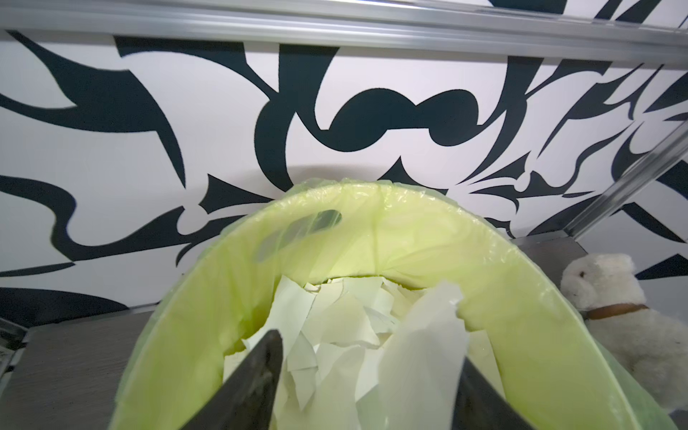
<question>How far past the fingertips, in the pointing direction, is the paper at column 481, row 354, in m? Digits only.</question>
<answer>0.079</answer>
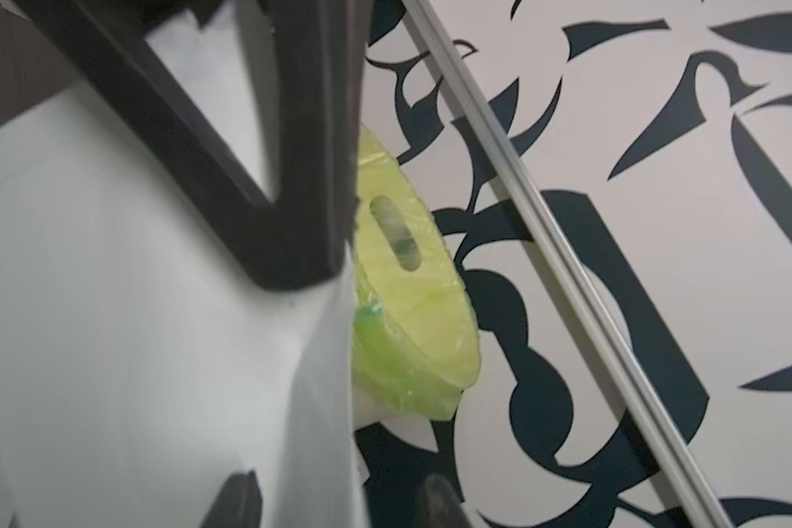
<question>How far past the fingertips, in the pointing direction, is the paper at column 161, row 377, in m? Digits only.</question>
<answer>0.014</answer>
